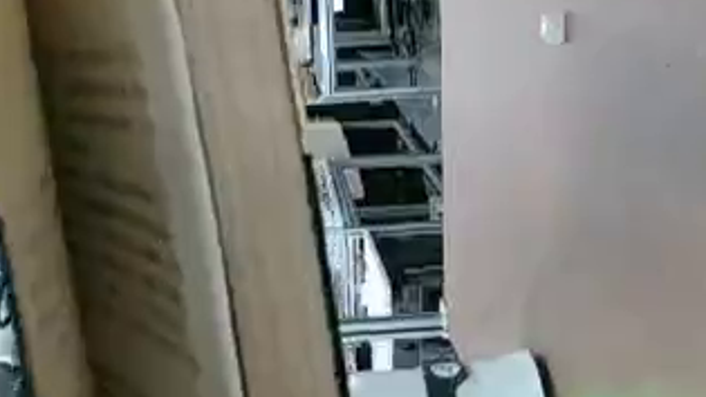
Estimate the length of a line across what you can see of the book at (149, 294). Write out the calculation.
Real size: about 5.6 cm
Edges: (20, 315), (321, 268)
Size in pixels = sqrt((321 - 20)^2 + (315 - 268)^2) = 305 px
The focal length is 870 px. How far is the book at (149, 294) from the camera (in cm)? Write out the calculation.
Depth = focal length * real size / size in pixels = 870 * 5.6 / 305 = 16.0 cm
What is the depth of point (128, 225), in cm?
15.6
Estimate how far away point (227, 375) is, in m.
0.144
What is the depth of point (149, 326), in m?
0.158
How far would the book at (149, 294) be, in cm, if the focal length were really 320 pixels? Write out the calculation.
Depth = focal length * real size / size in pixels = 320 * 5.6 / 305 = 5.9 cm
